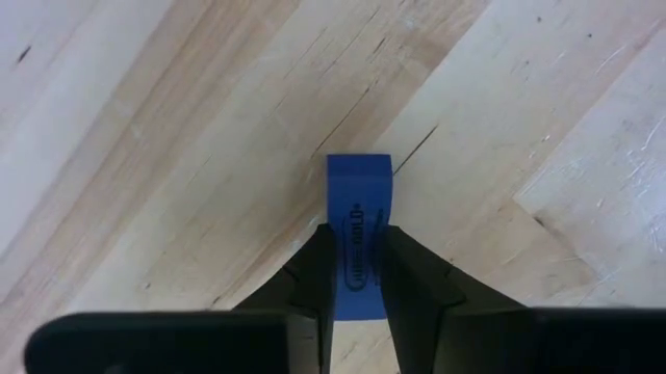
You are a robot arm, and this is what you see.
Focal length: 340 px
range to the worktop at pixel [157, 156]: 3.8 in
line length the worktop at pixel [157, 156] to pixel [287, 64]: 1.8 in
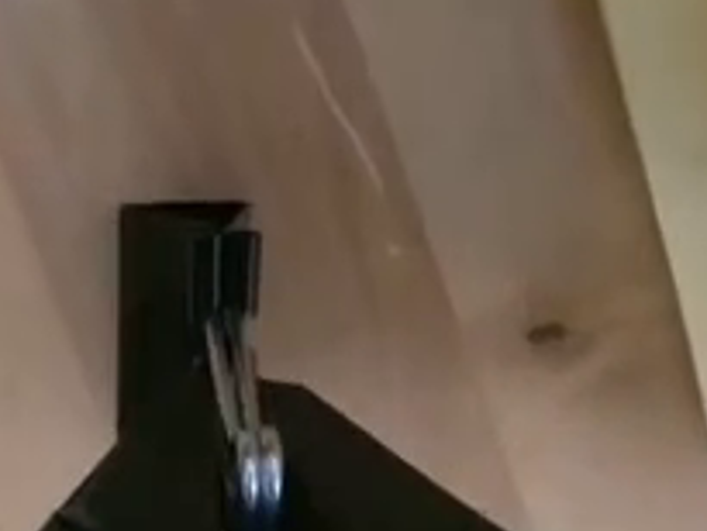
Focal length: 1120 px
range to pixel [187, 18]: 5.0 in
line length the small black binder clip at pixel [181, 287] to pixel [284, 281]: 0.6 in
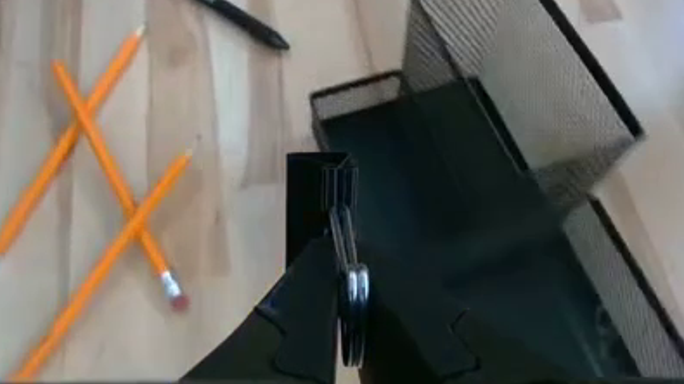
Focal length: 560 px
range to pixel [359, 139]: 12.9 in
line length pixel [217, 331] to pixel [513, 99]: 7.8 in
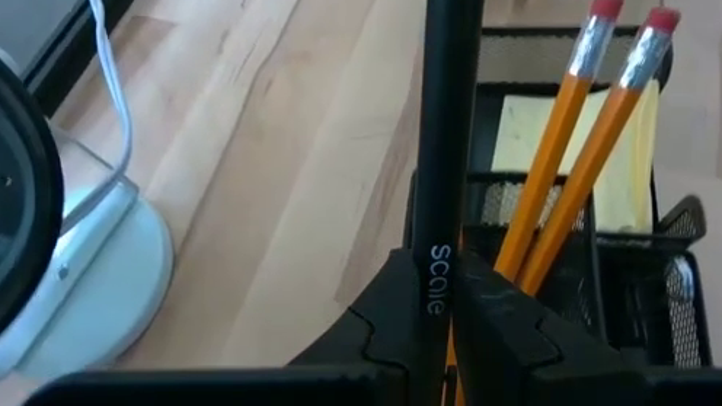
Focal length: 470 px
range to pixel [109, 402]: 1.4 in
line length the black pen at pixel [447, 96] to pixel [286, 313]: 7.1 in
